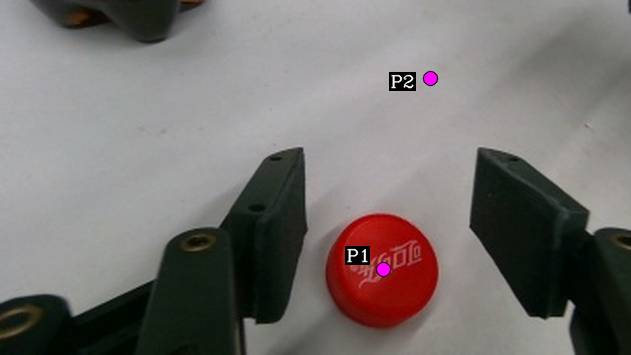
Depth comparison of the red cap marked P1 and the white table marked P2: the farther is the white table.
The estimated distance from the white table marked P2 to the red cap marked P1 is 9 cm.
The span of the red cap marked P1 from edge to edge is 3 cm.
